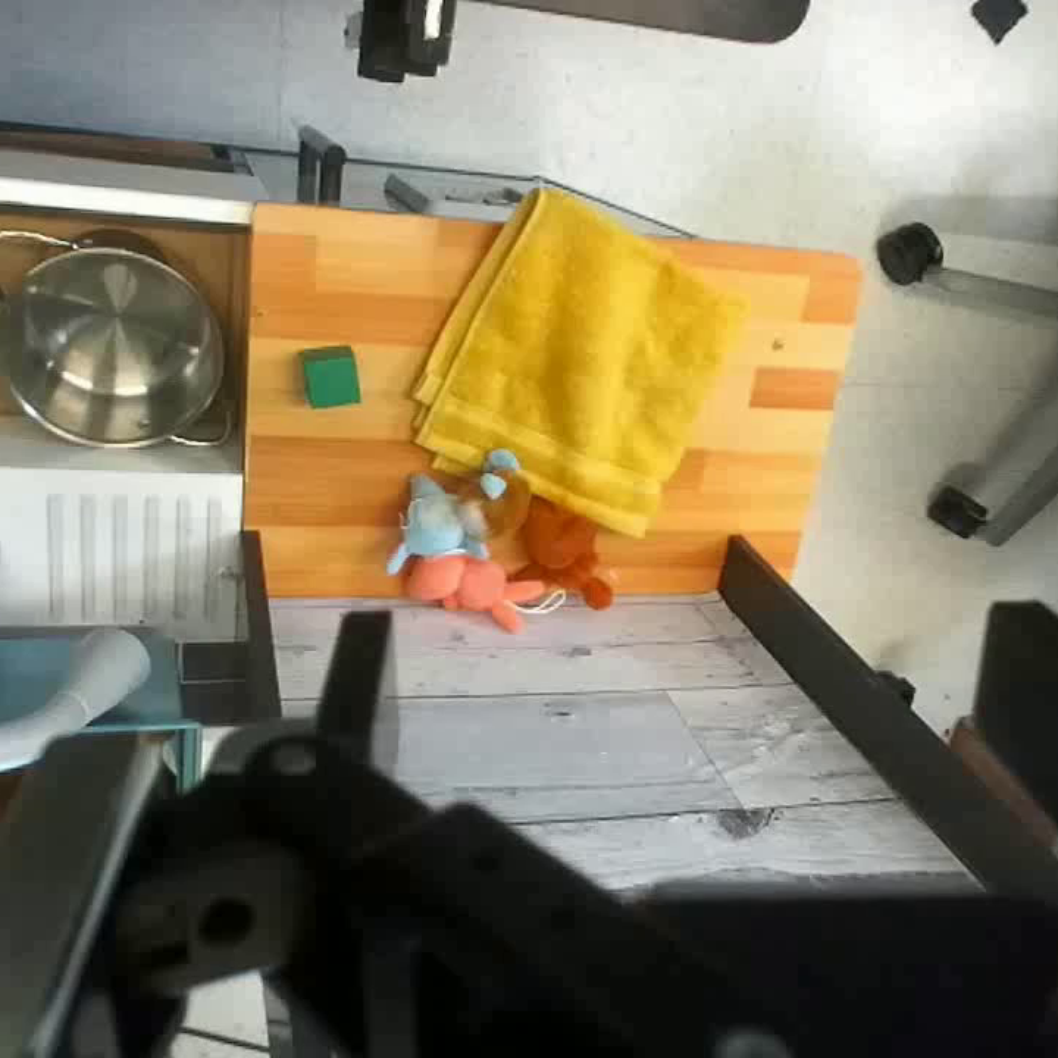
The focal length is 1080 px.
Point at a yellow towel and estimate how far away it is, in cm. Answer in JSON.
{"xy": [578, 354], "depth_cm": 65.3}
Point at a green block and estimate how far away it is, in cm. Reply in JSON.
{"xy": [329, 369], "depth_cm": 63.1}
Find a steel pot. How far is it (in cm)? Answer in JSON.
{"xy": [108, 335], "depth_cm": 65.8}
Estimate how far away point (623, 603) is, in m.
0.742
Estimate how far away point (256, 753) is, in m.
0.111
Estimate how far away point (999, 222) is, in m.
1.345
